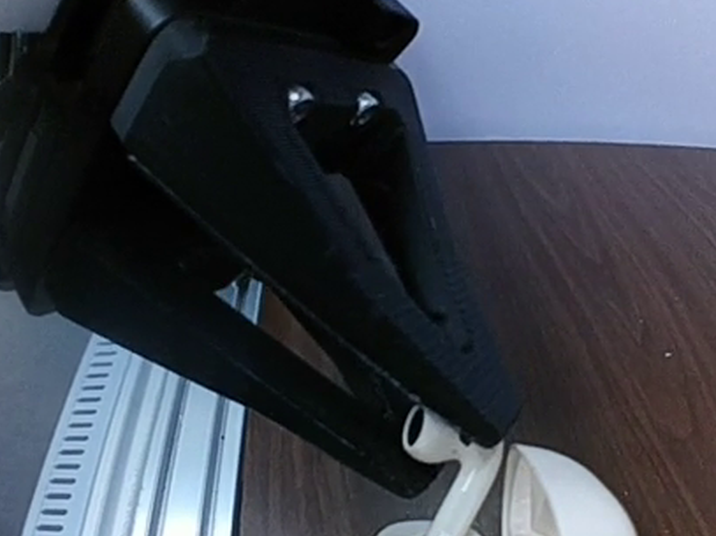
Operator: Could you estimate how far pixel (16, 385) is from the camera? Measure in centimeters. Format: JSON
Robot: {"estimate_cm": 38}
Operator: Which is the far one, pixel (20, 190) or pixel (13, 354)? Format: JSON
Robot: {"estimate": "pixel (13, 354)"}
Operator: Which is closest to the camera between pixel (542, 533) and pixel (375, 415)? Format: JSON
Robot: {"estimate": "pixel (542, 533)"}
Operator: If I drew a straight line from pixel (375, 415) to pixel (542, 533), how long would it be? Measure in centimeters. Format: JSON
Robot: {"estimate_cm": 4}
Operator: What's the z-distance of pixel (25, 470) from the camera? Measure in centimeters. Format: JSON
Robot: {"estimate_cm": 32}
